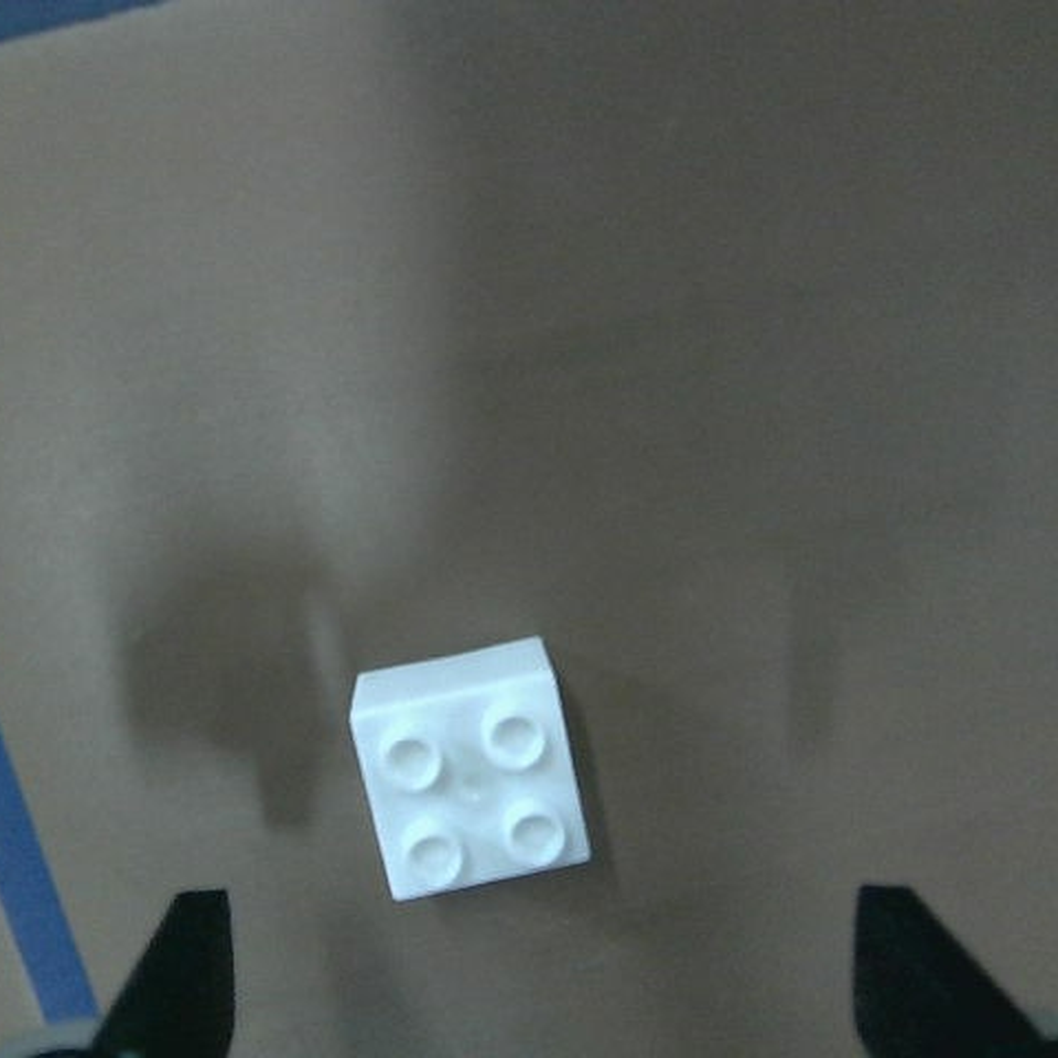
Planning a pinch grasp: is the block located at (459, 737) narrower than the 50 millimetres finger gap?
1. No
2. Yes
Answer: 2
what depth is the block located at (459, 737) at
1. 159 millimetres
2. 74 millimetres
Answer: 1
